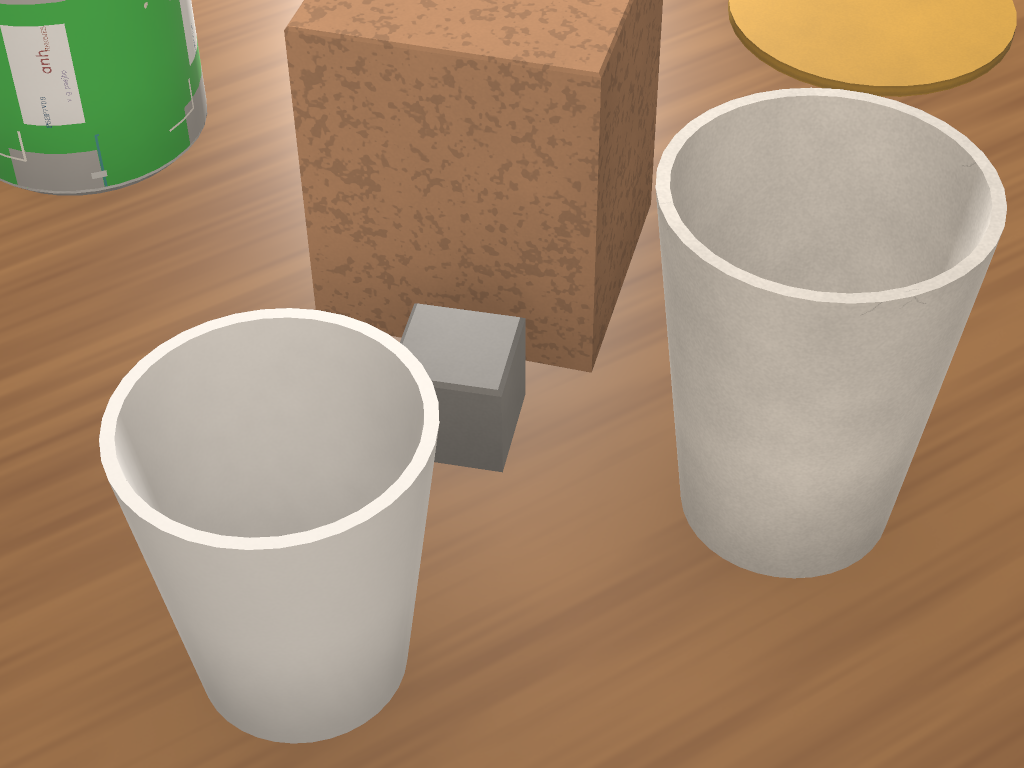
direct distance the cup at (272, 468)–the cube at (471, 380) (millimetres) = 58
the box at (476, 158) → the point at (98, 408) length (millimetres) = 121
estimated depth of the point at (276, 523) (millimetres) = 408
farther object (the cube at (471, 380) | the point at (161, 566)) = cube at (471, 380)
